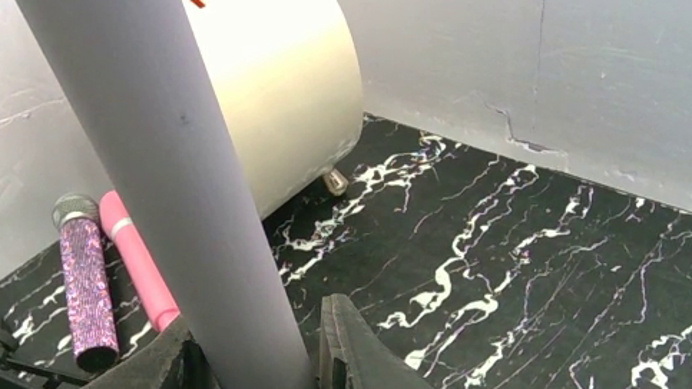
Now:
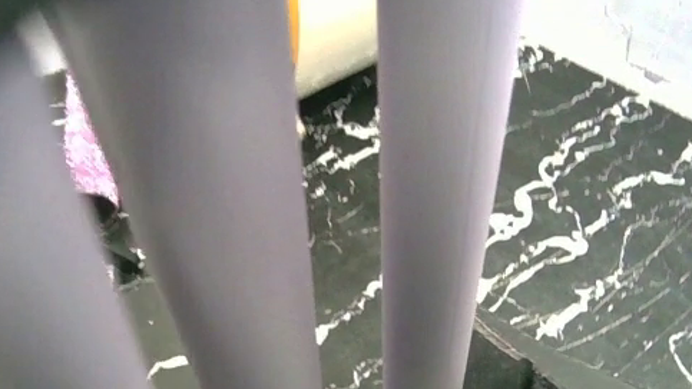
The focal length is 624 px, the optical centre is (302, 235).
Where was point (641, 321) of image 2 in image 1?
[545, 357]
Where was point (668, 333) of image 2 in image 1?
[568, 363]
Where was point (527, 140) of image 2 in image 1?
[440, 223]
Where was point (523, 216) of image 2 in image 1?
[444, 289]
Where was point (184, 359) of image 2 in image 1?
out of view
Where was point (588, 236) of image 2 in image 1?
[497, 295]
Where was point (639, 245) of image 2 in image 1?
[539, 294]
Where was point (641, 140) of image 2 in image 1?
[532, 204]
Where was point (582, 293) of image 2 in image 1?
[497, 344]
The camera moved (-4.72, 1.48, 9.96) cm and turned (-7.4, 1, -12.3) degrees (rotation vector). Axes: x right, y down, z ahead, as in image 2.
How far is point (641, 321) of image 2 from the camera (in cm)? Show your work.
Same point in image 1: (545, 357)
Lens distortion: small
Without the rotation = (545, 357) rotated by (7.4, -1, 12.3) degrees = (505, 321)
Parallax in x = 505 - 641 = -136 px
Pixels from centre = 505 - 302 = 203 px
Depth = (focal length * move right - pixels from centre * move ahead) / parallax = (624 * (-4.72) - 203 * 9.96) / (-136) = (-2945.28 - 2021.88) / (-136) = -4967.16 / (-136) = 36.5 cm
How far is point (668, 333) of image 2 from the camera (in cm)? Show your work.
Same point in image 1: (568, 363)
Lens distortion: small
Without the rotation = (568, 363) rotated by (7.4, -1, 12.3) degrees = (526, 331)
Parallax in x = 526 - 668 = -142 px
Pixels from centre = 526 - 302 = 224 px
Depth = (focal length * move right - pixels from centre * move ahead) / parallax = (624 * (-4.72) - 224 * 9.96) / (-142) = (-2945.28 - 2231.04) / (-142) = -5176.32 / (-142) = 36.5 cm
